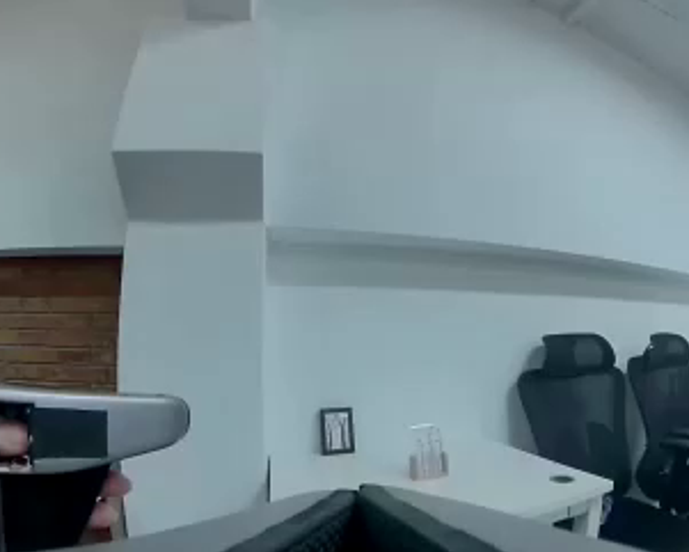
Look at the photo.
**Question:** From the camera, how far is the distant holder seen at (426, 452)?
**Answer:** Seen from the camera, the distant holder seen at (426, 452) lies at a depth of 0.821 meters.

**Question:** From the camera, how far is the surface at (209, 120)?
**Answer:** Seen from the camera, the surface at (209, 120) lies at a depth of 0.890 meters.

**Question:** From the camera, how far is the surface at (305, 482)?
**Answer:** Seen from the camera, the surface at (305, 482) lies at a depth of 0.787 meters.

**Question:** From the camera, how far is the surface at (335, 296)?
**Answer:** Seen from the camera, the surface at (335, 296) lies at a depth of 1.201 meters.

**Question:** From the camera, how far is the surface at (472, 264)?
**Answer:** Seen from the camera, the surface at (472, 264) lies at a depth of 1.326 meters.

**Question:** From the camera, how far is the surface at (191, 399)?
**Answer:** Seen from the camera, the surface at (191, 399) lies at a depth of 0.864 meters.

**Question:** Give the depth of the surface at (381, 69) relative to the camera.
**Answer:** The camera is separated from the surface at (381, 69) by 1.262 meters.

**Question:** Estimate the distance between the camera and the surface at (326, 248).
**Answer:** The camera sees the surface at (326, 248) at a depth of 1.235 meters.

